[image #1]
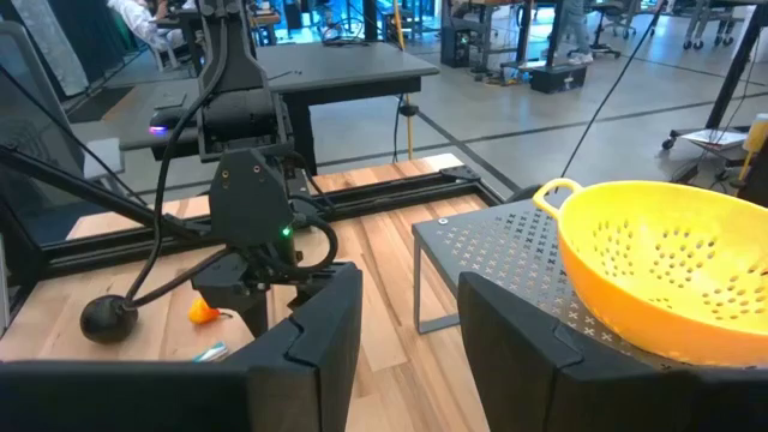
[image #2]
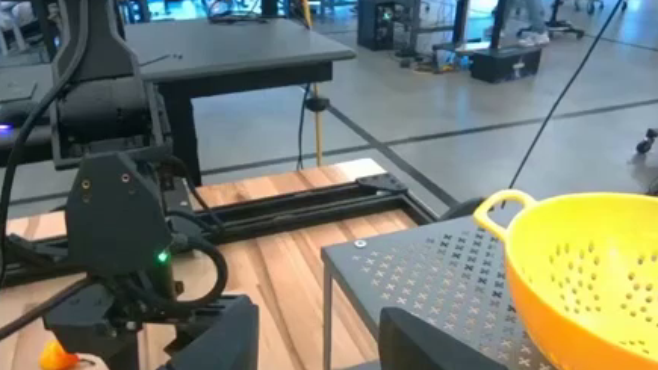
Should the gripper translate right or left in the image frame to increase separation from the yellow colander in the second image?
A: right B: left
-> B
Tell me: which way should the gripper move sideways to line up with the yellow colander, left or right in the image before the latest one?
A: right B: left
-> A
